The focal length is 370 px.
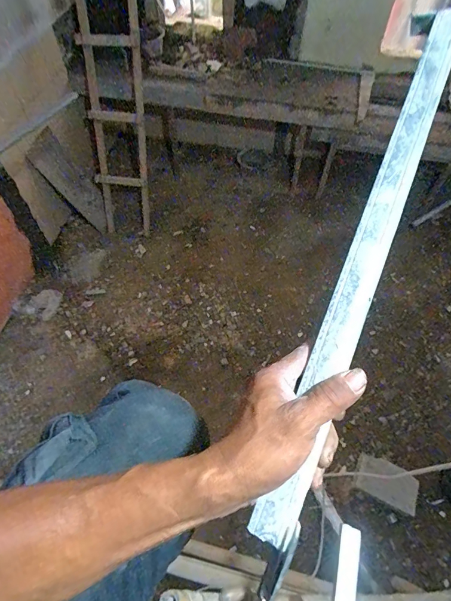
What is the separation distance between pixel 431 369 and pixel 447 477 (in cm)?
65.1

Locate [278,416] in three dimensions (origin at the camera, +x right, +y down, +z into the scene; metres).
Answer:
(0.038, 0.084, 0.266)

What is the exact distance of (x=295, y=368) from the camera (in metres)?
0.304

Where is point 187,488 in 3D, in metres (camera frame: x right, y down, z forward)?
(-0.027, 0.133, 0.263)

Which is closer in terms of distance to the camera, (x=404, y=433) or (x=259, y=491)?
(x=259, y=491)

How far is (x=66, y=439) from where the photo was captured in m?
0.356

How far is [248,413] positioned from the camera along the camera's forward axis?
27.6cm

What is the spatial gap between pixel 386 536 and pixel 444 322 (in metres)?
1.346

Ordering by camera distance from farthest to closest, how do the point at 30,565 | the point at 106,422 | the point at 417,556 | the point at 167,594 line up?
the point at 417,556, the point at 167,594, the point at 106,422, the point at 30,565

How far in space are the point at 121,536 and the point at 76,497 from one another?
4.3cm

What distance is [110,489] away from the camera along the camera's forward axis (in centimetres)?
27.3

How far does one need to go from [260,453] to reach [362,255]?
0.187 meters

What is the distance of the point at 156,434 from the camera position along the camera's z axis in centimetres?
35.0

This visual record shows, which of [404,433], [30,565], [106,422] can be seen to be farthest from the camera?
[404,433]

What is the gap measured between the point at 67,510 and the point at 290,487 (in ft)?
0.532

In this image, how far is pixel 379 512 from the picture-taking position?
6.658 feet

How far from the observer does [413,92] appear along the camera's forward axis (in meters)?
0.372

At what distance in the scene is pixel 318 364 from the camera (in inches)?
11.75

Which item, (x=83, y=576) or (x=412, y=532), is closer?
(x=83, y=576)

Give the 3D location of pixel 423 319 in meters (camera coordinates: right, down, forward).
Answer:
(1.334, 0.131, 2.470)

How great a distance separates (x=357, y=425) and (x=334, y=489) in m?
0.388

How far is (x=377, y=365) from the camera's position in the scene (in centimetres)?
246.7
